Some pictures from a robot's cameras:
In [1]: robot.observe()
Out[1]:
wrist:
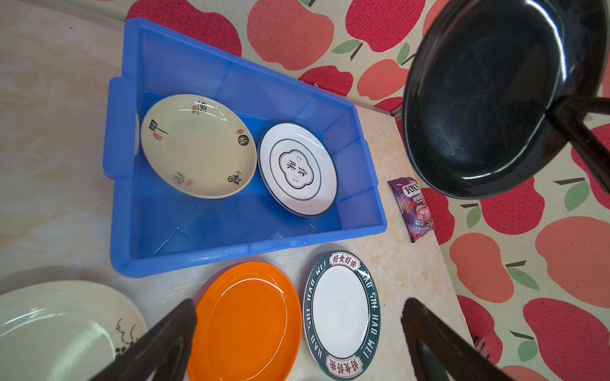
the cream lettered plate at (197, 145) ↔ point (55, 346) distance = 230mm
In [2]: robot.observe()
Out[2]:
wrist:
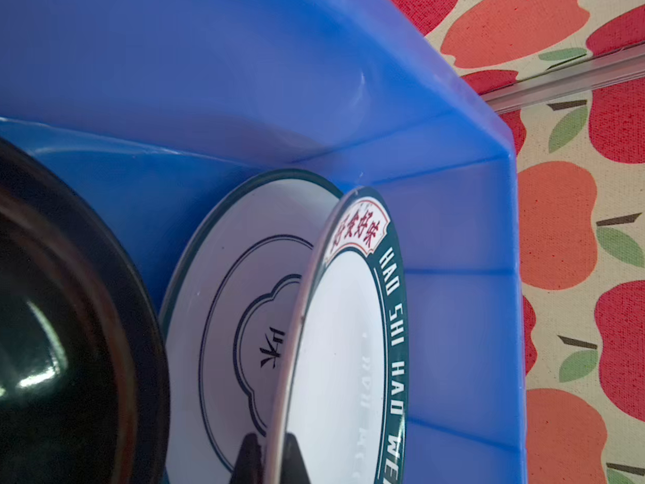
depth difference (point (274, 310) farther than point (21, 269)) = 98mm
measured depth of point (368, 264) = 176mm
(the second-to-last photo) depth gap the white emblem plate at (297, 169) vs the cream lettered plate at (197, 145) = 96mm
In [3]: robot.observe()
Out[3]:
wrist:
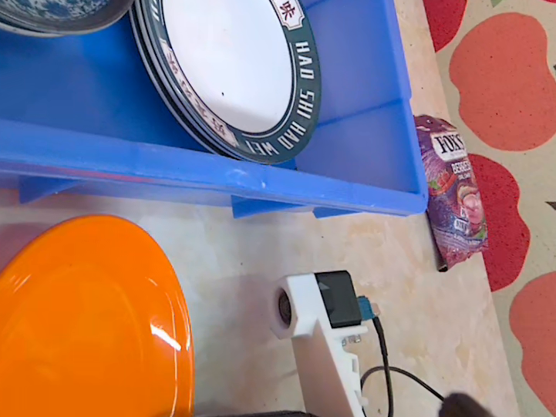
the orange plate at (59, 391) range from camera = 234mm
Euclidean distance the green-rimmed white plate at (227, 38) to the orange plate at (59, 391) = 236mm
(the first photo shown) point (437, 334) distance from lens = 72mm
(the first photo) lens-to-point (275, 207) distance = 357mm
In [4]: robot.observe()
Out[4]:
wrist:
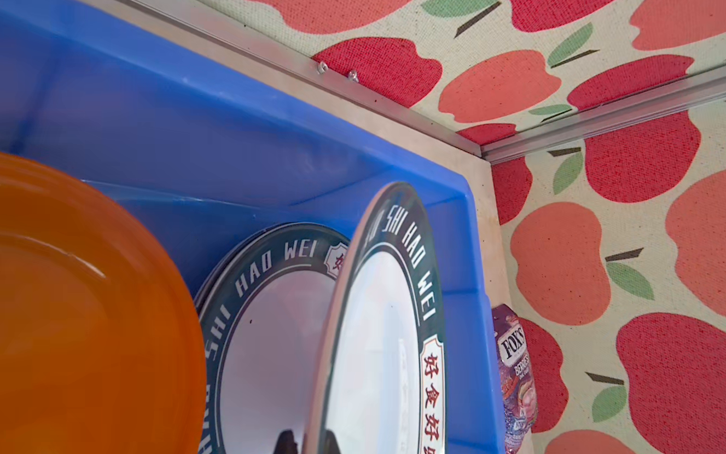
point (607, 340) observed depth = 628mm
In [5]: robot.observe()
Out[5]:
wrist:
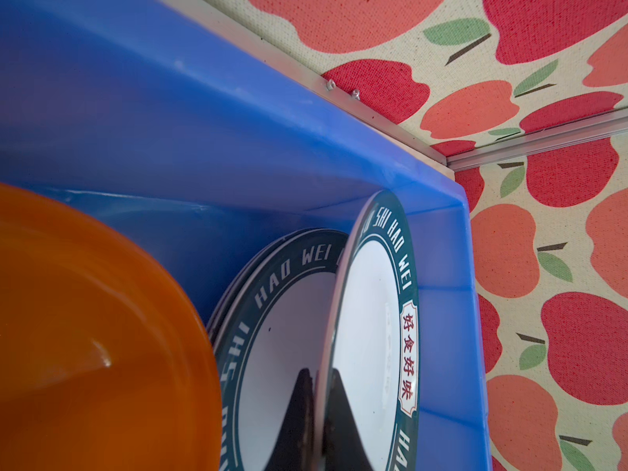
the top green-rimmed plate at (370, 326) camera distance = 164mm
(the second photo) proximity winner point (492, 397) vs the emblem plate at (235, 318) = the emblem plate at (235, 318)
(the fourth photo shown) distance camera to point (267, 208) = 234mm
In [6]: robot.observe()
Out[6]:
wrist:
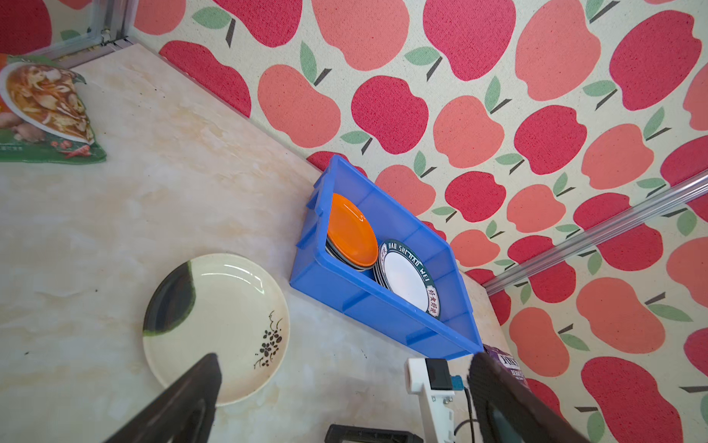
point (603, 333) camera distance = 700mm
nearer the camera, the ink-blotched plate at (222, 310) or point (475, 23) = the ink-blotched plate at (222, 310)
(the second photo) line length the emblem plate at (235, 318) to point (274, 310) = 27mm
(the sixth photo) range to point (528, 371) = 785mm
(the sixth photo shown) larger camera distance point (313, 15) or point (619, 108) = point (619, 108)
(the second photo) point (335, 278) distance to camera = 151mm
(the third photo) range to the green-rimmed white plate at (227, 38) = 358mm
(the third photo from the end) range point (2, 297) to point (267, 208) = 145mm
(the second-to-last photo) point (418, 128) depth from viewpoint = 443mm
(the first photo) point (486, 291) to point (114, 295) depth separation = 420mm
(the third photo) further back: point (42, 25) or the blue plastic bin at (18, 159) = point (42, 25)
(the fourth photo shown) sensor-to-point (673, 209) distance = 595mm
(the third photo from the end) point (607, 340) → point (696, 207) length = 208mm
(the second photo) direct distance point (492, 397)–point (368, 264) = 117mm
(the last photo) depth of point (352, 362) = 380mm
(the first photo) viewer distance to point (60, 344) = 187mm
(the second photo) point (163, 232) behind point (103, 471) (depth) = 44mm
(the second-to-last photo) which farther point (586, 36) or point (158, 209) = point (586, 36)
